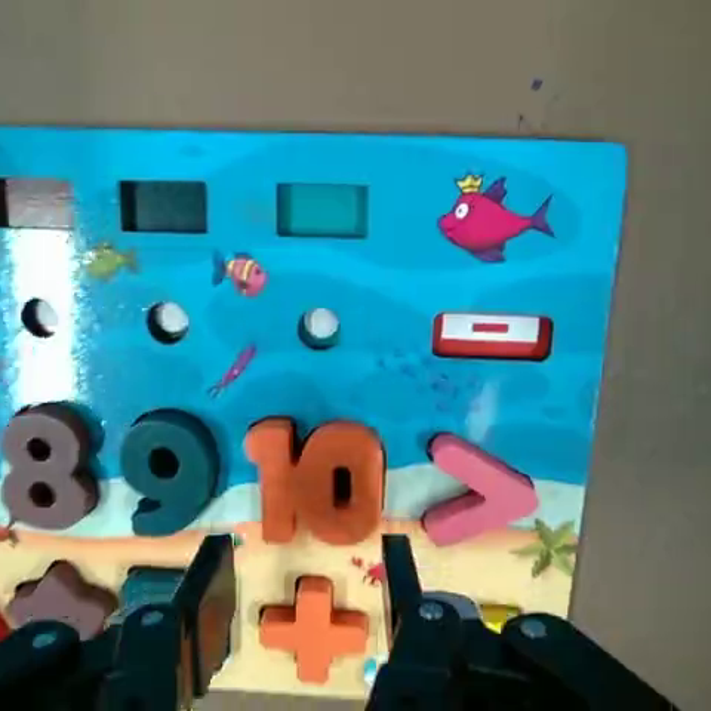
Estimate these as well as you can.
- the orange plus seen at column 308, row 627 offset from the gripper tips along pointing direction: 2.2 centimeters.
- the orange plus seen at column 308, row 627 above/below tool axis (wrist cam): Down by 3.4 centimeters.
- sideways offset of the orange plus seen at column 308, row 627 from fingertips: Left by 0.2 centimeters.
